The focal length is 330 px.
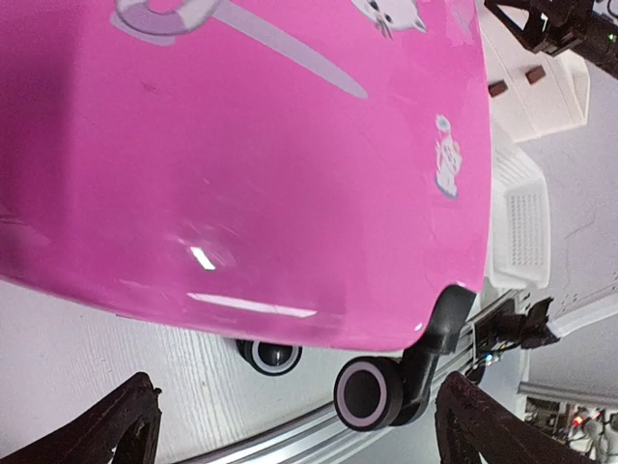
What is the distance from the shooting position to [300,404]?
0.354m

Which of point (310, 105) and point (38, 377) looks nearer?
point (310, 105)

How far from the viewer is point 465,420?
0.074m

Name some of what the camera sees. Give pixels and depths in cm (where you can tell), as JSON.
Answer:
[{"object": "wheel", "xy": [372, 394], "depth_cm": 19.3}, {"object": "pink shell", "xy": [251, 164]}]

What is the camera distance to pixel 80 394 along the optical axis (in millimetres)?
231

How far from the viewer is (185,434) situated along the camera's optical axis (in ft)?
0.917

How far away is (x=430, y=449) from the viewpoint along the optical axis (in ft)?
1.530

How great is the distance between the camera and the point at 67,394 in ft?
0.734

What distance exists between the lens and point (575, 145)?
1.792 ft

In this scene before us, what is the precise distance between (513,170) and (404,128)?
24.05 inches

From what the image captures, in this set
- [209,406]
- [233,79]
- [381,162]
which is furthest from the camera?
[209,406]

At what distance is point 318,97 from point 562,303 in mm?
589

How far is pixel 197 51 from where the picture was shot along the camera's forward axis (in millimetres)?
90

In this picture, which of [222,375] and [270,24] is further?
[222,375]

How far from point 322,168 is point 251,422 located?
31.8cm

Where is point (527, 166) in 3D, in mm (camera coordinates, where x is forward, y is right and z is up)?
(581, 482, 128)

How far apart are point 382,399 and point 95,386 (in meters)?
0.252

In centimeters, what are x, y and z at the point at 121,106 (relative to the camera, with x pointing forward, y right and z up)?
(7.9, -5.1, 3.4)
